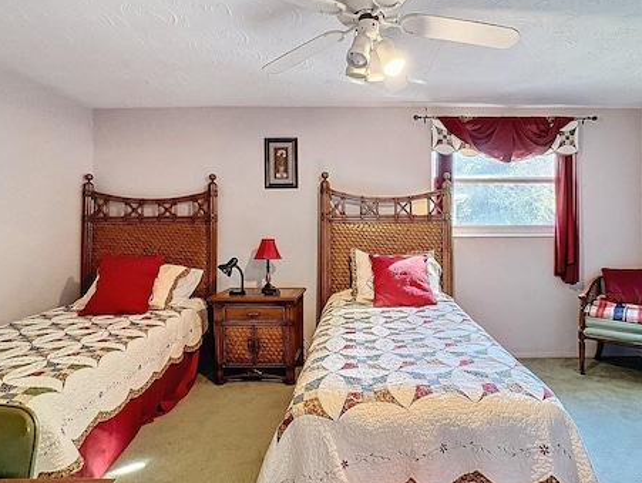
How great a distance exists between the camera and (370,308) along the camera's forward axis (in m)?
3.20

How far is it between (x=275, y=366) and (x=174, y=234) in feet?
4.98

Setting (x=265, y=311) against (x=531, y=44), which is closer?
(x=531, y=44)

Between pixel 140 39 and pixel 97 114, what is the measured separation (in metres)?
1.89

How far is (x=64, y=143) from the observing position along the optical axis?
12.7 ft

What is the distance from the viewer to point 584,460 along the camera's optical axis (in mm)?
1552

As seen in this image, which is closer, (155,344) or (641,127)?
(155,344)

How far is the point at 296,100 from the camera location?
3804 mm

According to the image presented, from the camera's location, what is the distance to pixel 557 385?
3262mm

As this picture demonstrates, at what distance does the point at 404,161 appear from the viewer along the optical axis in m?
3.95

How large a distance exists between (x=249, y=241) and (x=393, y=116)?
176 cm

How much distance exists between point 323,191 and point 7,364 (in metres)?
2.46

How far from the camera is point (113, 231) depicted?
4.16 metres

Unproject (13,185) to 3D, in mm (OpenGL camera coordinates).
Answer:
(-2147, 404, -3353)

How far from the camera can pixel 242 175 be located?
4.10 metres

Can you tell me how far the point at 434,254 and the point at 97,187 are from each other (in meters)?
3.14

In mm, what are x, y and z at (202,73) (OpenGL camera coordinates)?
(-826, 1205, -3180)

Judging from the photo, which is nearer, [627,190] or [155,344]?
[155,344]

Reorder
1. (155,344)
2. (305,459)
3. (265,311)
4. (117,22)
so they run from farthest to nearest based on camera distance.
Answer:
(265,311) → (155,344) → (117,22) → (305,459)

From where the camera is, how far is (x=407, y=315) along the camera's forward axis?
2942mm

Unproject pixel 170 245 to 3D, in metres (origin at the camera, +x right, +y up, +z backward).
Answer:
(-1.33, -0.03, -4.11)

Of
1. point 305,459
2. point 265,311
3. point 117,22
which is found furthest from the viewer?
point 265,311

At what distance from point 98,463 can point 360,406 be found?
1.51m
